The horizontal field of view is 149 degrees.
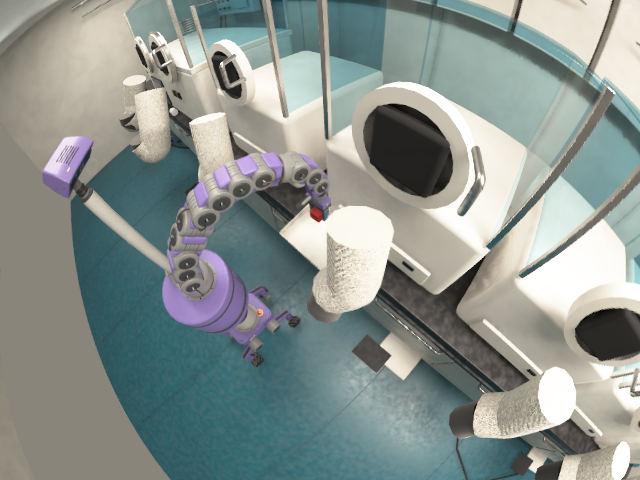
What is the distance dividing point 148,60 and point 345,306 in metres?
2.624

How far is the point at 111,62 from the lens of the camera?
2175mm

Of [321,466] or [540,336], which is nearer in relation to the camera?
[540,336]

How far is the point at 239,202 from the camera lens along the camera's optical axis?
249.6cm

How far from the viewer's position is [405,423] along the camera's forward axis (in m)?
1.424

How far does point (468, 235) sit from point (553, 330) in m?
0.461

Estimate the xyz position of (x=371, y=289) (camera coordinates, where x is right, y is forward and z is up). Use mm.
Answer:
(151, 698, -145)

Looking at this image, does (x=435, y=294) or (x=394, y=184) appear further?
(x=435, y=294)

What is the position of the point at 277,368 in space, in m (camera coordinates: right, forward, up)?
(-0.329, 1.704, -0.995)

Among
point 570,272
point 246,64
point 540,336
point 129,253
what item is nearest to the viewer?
point 570,272

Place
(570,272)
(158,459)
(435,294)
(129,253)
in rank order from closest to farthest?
(570,272) < (435,294) < (158,459) < (129,253)

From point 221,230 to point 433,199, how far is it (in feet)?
7.148

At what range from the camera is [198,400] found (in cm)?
156.1

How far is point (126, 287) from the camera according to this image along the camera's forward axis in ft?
6.800

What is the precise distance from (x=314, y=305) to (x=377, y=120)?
0.652m

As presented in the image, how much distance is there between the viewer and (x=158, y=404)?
59.51 inches

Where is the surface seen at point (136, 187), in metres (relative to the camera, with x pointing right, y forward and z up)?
(-2.653, 2.803, 0.759)

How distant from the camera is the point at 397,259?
985mm

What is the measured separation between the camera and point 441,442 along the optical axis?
1.297m

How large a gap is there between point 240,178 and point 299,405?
169.5 cm

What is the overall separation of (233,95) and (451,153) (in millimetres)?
1020

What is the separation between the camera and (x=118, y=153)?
3.343m
